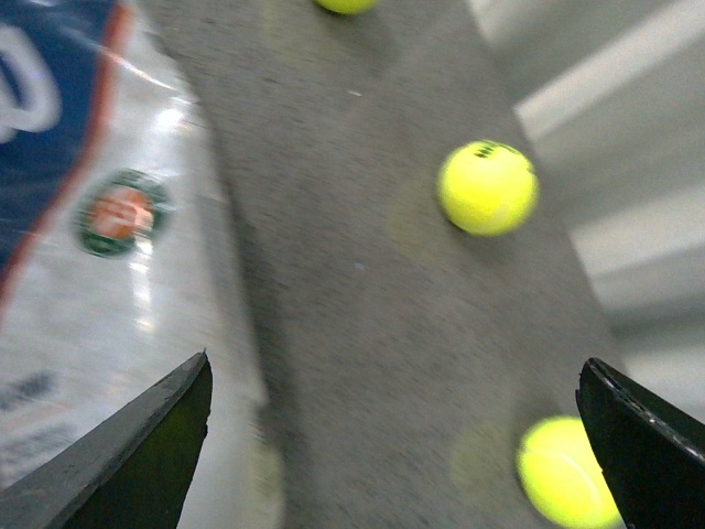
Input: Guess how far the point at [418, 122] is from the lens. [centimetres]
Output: 37.5 cm
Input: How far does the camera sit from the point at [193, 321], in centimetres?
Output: 19.8 cm
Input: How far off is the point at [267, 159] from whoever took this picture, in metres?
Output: 0.276 m
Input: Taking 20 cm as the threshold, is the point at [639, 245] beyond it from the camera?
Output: Yes
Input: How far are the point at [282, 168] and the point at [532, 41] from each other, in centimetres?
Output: 35.9 cm
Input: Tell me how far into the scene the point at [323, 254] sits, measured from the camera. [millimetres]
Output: 277 mm
